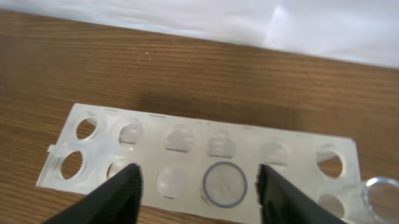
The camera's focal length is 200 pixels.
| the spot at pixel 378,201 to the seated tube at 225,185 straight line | 171 mm |
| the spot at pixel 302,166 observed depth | 119 mm |
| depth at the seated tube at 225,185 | 118 mm |
